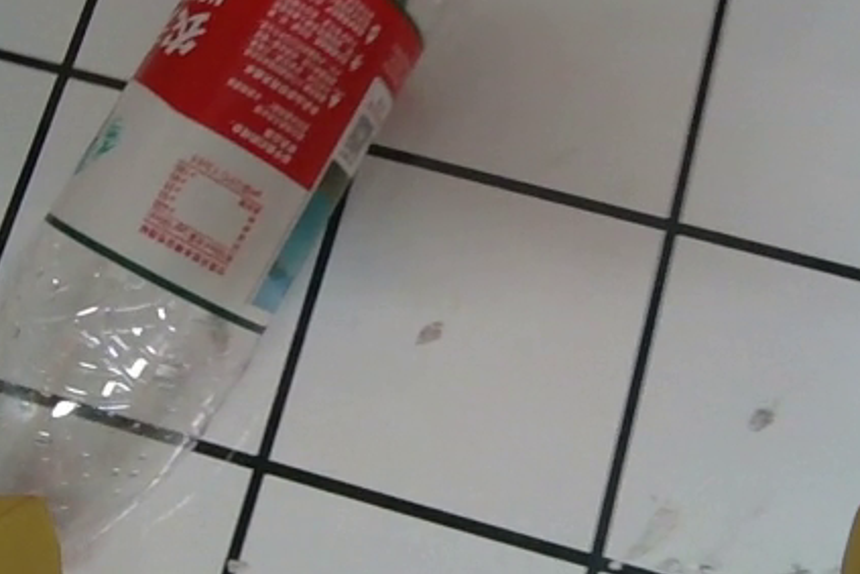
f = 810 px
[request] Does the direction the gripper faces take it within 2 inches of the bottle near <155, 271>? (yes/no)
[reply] no
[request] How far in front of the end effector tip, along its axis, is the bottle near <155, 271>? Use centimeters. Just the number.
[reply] 9
